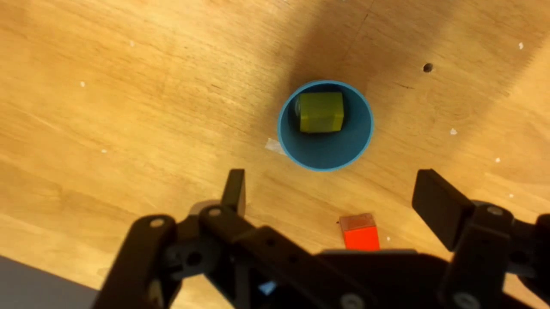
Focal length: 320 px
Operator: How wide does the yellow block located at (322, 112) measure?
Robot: Around 4.7 cm
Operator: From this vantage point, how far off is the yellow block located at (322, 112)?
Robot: Around 31.2 cm
